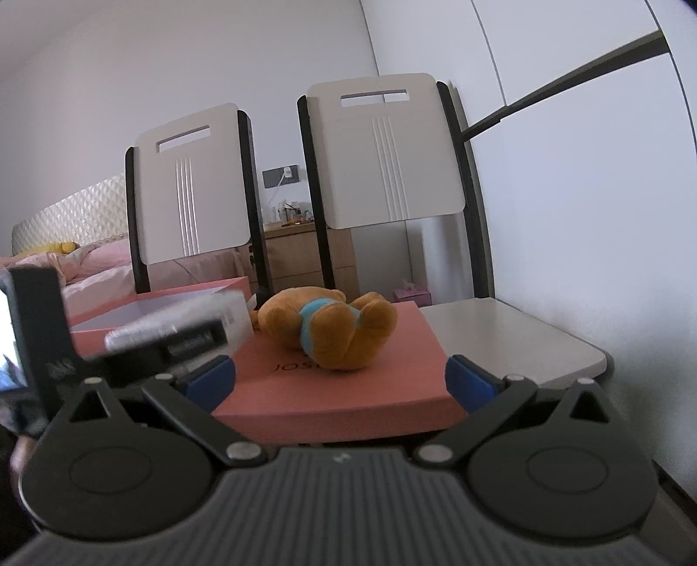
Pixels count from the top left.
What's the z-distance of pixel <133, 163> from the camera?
0.649 m

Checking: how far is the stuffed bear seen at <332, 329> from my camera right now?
0.299 m

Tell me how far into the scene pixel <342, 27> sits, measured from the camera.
1.316 m

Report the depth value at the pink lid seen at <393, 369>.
0.324 m

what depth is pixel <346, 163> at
0.630 m

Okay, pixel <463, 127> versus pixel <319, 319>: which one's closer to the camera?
Pixel <319, 319>

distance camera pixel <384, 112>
0.618 m

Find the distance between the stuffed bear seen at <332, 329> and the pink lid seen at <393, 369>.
0.081 m

